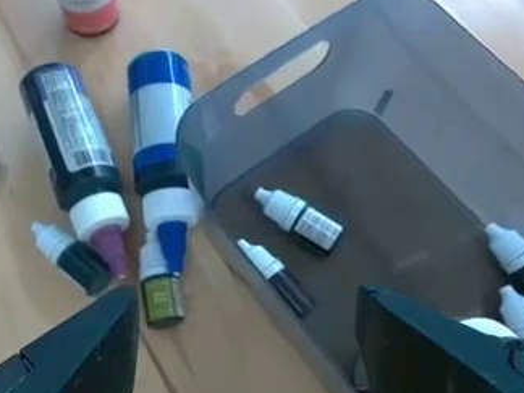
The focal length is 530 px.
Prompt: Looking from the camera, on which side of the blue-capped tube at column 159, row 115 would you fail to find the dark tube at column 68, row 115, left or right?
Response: right

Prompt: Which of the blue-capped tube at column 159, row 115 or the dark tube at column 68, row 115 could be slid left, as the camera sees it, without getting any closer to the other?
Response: the dark tube

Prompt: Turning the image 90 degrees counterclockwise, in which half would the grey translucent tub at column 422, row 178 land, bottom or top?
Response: top

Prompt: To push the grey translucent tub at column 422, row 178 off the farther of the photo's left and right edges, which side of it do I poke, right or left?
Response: right

